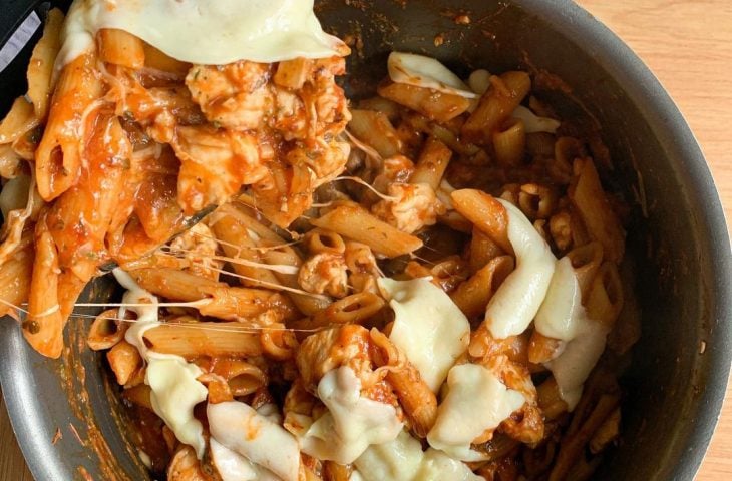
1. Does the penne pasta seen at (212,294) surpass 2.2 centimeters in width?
nope
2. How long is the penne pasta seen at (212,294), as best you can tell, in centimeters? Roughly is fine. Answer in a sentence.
The physical length of the penne pasta seen at (212,294) comes to roughly 6 centimeters.
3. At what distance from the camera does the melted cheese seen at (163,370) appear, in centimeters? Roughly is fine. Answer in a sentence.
In camera coordinates, the melted cheese seen at (163,370) has a depth of 41 centimeters.
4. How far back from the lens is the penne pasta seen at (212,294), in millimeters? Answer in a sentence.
Seen from the camera, the penne pasta seen at (212,294) lies at a depth of 417 millimeters.
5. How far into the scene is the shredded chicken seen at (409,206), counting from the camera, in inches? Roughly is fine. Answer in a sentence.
From the viewpoint of this photo, the shredded chicken seen at (409,206) is 17 inches away.
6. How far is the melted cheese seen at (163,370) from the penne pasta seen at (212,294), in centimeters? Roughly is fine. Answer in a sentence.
The melted cheese seen at (163,370) and the penne pasta seen at (212,294) are 3 centimeters apart.
